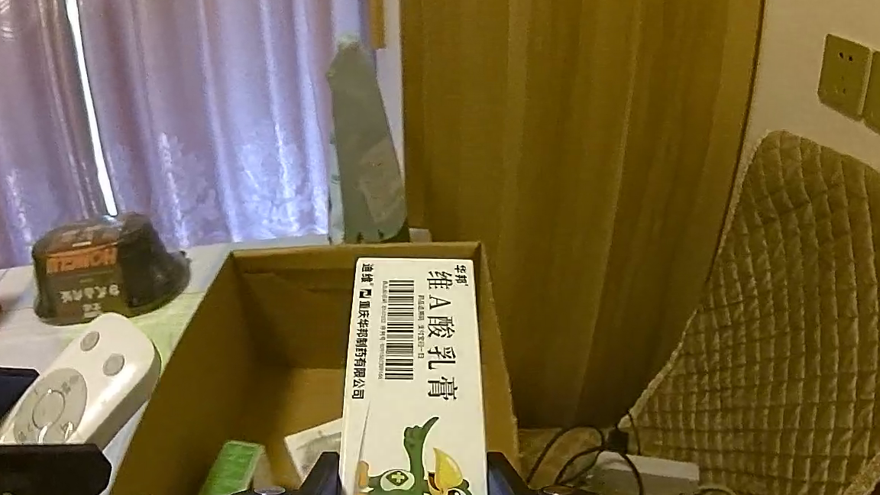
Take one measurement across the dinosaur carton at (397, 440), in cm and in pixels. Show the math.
Physical span ≈ 3.3 cm
Edge pixels: (342, 440), (484, 440)
Apparent span = 484 - 342 = 142 px
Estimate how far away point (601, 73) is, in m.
0.642
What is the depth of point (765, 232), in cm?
60.8
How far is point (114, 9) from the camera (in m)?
1.183
